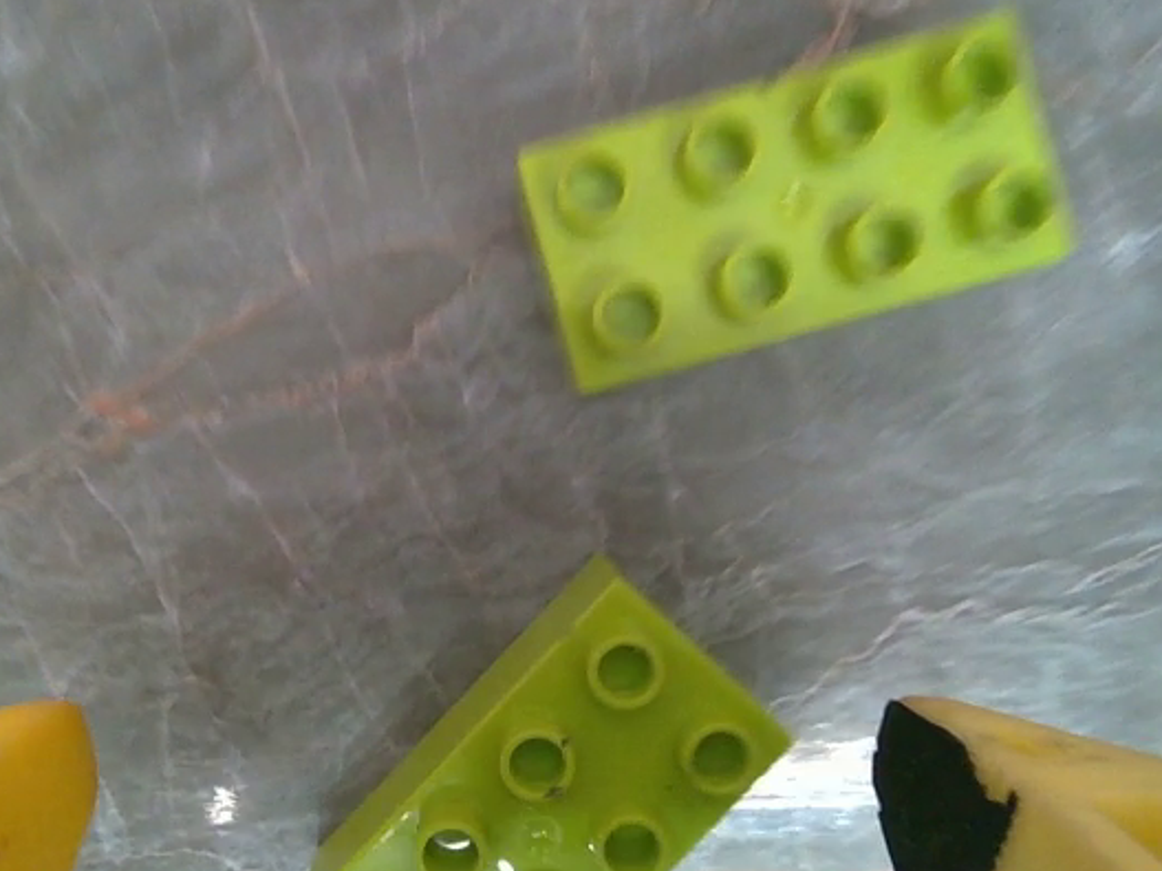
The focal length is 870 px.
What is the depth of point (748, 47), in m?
0.126
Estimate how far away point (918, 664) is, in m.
0.128
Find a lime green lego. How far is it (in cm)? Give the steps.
Position in the image: (757, 214)
Edge pixels: (547, 273), (1045, 132)
Span in pixels = √((1045 − 547)² + (273 − 132)²) = 518 px
Real span ≈ 6.4 cm
Distance = focal length × real span / span in pixels = 870 × 6.4 / 518 = 10.7 cm
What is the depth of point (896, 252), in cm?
10.7
